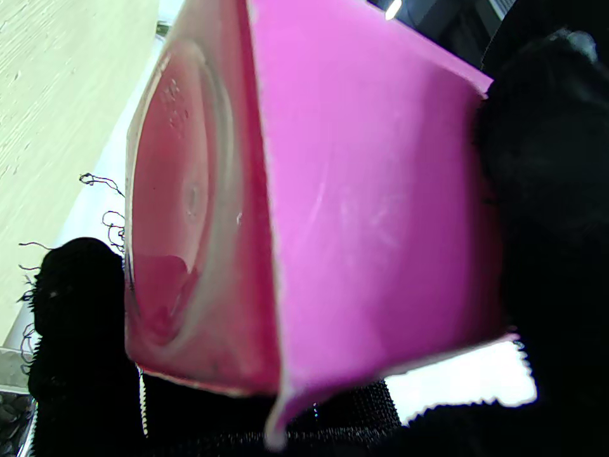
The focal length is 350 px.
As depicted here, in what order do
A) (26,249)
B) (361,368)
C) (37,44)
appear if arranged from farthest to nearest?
1. (26,249)
2. (37,44)
3. (361,368)

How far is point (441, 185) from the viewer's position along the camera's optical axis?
0.074 m

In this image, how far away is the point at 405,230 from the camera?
0.070m

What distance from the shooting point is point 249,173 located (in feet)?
0.199

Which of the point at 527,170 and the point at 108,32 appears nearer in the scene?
the point at 527,170

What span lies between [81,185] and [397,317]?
0.605m

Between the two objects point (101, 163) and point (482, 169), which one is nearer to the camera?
point (482, 169)

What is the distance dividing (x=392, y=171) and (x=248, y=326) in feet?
0.132

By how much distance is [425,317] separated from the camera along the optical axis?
0.228 feet

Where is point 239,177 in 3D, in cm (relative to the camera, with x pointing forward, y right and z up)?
(6.2, -1.2, 0.9)

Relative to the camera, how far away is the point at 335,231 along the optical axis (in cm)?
6.4

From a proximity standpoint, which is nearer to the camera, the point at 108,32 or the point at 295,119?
the point at 295,119

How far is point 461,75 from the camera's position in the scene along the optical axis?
0.270ft

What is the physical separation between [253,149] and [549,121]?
0.052 m

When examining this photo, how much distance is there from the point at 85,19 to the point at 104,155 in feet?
0.957

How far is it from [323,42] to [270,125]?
0.022 m

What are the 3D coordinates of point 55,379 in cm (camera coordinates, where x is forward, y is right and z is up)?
(8.0, -6.2, -3.8)

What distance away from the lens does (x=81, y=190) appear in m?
0.539

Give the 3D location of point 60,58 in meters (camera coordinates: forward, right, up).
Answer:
(0.326, -0.247, 0.173)

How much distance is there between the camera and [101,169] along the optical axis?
58.8cm

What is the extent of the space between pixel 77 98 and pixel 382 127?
0.469 m

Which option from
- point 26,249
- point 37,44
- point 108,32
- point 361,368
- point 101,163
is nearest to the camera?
point 361,368

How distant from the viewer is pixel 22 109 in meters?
0.283
